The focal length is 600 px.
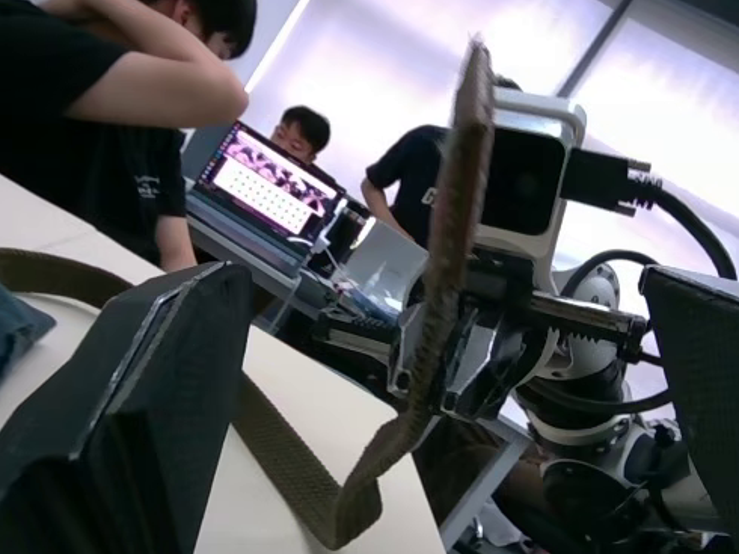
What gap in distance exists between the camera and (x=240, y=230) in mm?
1326

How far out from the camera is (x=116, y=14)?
3.002ft

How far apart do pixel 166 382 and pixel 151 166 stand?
0.985 metres

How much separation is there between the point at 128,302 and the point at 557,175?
0.165 meters

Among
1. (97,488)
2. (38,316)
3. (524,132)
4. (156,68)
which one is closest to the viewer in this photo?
(97,488)

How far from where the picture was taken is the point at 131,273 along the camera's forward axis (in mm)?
598

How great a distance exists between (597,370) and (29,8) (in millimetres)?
969

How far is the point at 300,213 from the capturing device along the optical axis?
138.7 cm

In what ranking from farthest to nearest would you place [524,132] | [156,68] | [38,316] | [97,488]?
[156,68] > [38,316] > [524,132] > [97,488]

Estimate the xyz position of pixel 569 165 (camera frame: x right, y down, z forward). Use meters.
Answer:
(0.071, -0.040, 0.208)

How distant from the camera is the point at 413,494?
17.46 inches

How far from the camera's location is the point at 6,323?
30.0cm

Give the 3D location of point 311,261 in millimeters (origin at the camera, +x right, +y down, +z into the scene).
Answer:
(-132, -35, 1373)

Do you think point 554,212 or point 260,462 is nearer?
point 554,212

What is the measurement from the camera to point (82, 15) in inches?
36.76

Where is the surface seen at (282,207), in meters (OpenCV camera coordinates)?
(-0.199, -0.160, 1.385)

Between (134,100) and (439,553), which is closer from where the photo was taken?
(439,553)

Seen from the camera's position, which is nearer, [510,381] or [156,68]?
[510,381]

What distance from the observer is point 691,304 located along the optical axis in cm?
8.5

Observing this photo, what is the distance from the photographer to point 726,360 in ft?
0.246

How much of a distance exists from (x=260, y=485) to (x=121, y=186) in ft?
2.453

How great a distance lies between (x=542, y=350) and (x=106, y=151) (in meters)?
0.868

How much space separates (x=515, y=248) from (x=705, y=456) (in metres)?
0.144
